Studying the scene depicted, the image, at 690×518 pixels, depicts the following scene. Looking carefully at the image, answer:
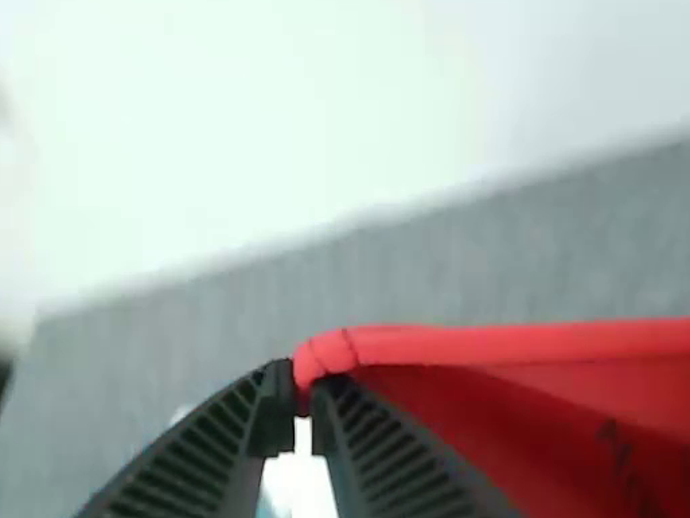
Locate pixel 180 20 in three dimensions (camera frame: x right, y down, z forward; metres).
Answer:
(-0.123, -0.178, 0.459)

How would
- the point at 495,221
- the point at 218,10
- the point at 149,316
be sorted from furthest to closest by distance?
1. the point at 149,316
2. the point at 495,221
3. the point at 218,10

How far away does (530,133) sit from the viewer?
0.527 m

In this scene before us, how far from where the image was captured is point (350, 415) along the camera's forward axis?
4.42 inches

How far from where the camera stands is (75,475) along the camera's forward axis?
0.506 metres

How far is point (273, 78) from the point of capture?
494mm

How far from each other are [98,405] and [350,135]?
1.090ft

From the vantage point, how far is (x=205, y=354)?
1.772 ft

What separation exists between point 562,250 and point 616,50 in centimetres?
15.9

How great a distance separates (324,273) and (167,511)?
466mm

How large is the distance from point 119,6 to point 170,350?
292 mm

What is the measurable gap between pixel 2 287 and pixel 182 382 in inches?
11.66

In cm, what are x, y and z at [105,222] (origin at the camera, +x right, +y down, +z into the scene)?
(-24.0, -3.6, 60.8)

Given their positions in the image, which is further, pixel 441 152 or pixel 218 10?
pixel 441 152

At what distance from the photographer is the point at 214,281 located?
1.961 feet

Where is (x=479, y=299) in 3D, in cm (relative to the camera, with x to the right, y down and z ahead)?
(10.5, 3.2, 47.6)

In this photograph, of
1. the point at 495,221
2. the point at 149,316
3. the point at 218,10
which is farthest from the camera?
the point at 149,316

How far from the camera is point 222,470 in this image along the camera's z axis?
97 mm

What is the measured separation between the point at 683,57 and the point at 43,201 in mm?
574

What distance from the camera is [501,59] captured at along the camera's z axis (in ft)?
1.580

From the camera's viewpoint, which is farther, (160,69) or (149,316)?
(149,316)

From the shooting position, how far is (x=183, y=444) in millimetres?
99

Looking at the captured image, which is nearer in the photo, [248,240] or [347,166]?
[347,166]
